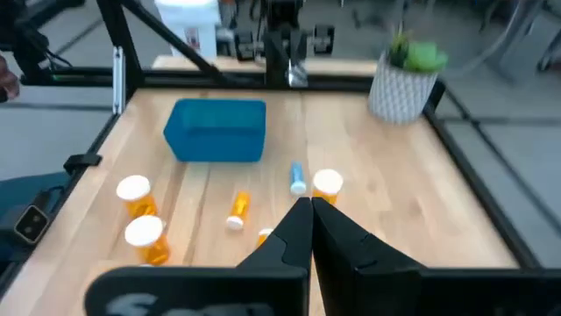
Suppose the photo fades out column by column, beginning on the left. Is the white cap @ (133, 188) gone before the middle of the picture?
yes
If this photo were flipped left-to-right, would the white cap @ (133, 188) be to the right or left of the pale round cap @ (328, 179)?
right
